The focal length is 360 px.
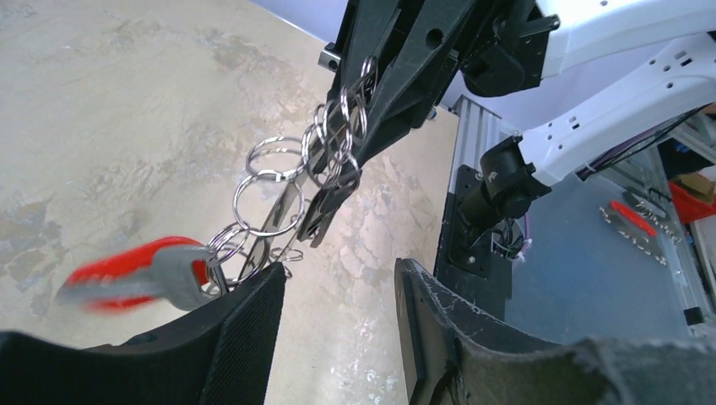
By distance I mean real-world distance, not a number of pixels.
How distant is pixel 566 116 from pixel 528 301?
0.892 ft

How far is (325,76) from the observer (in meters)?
0.627

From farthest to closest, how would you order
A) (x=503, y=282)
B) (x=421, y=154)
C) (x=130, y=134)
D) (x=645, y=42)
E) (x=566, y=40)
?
(x=421, y=154), (x=503, y=282), (x=130, y=134), (x=645, y=42), (x=566, y=40)

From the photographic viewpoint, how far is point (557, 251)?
2.028ft

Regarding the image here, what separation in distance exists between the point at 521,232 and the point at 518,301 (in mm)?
120

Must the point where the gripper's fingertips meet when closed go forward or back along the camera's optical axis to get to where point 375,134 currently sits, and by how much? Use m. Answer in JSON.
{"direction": "forward", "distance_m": 0.038}

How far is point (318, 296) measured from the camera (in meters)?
0.421

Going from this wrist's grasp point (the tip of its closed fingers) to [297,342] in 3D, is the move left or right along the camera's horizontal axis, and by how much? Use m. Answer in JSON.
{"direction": "left", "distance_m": 0.063}

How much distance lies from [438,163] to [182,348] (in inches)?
23.37

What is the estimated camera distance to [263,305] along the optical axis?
0.374 feet

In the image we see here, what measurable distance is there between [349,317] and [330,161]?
33.1 cm

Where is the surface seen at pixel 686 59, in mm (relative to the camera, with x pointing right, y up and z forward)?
(306, 139, 341)

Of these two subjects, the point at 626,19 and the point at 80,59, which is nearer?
the point at 626,19

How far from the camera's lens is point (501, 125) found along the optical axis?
2.497 ft

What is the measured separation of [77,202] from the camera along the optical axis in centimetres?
37.3

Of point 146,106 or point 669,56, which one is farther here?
point 146,106

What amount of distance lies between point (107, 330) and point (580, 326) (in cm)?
61.0

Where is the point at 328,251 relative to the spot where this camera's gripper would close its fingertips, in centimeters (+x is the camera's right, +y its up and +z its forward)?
(-3.7, -3.3, 30.8)

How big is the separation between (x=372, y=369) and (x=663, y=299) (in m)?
0.606

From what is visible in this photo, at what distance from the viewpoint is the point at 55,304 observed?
0.323m

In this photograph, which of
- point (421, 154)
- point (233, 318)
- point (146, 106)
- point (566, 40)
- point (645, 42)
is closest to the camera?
point (233, 318)

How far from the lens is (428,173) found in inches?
23.71

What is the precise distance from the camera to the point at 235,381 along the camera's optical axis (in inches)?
3.53

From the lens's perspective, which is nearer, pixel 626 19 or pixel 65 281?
pixel 626 19

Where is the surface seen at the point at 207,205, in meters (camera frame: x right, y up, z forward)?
(-0.184, 0.000, 0.426)

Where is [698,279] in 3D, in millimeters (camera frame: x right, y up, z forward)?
(693, -153, 742)

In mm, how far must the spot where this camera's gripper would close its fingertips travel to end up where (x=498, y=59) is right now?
215
